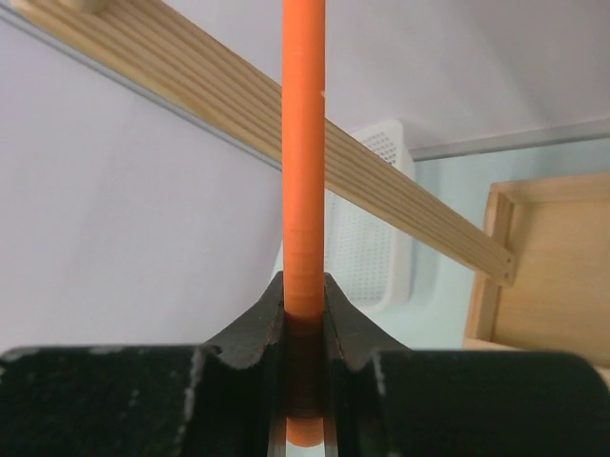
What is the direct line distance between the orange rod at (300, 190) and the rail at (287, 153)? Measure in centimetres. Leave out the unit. 1.0
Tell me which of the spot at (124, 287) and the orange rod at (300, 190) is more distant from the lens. spot at (124, 287)
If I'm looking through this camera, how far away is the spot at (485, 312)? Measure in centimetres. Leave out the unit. 49.8
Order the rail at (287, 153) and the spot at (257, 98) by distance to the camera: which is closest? rail at (287, 153)
